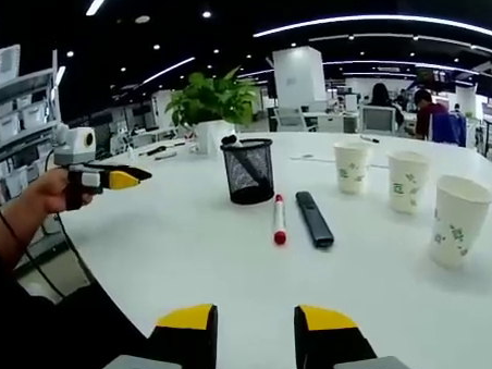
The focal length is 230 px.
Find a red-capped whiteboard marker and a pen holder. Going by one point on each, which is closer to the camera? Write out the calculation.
Red-capped whiteboard marker: at (280, 221), depth ≈ 29.8 cm
Pen holder: at (248, 160), depth ≈ 35.6 cm
Compare the depths: 29.8 < 35.6
Closer: red-capped whiteboard marker
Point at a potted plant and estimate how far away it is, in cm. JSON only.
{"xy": [210, 106], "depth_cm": 76.3}
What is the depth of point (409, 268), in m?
0.187
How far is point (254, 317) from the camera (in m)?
0.173
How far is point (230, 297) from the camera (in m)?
0.198
